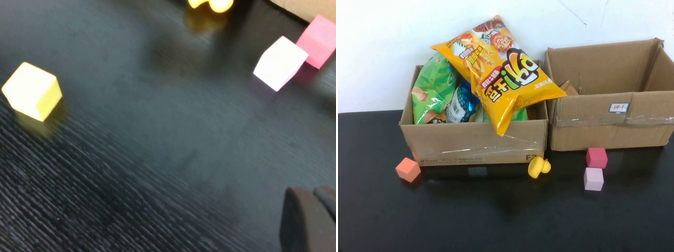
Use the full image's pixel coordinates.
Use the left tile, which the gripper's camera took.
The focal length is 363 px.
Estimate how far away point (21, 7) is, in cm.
42.1
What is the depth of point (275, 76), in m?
0.389
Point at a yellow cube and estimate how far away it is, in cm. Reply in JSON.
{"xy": [31, 90], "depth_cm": 33.4}
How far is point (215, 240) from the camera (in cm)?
32.0
